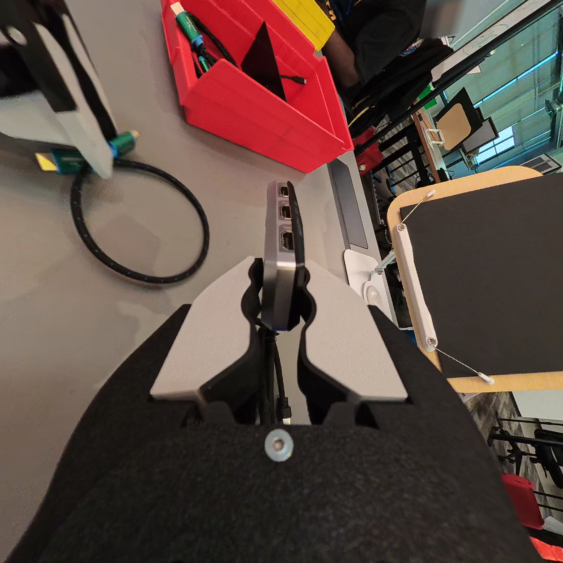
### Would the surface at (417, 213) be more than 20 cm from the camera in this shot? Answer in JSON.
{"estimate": true}

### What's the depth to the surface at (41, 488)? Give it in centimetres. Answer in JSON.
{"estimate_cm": 15.6}

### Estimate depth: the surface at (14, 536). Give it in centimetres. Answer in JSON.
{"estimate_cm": 14.4}

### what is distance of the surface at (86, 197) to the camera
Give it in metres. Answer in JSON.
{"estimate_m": 0.218}

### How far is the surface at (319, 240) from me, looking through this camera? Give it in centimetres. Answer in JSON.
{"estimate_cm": 46.7}

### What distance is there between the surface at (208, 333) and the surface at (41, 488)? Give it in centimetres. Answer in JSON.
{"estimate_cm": 19.4}

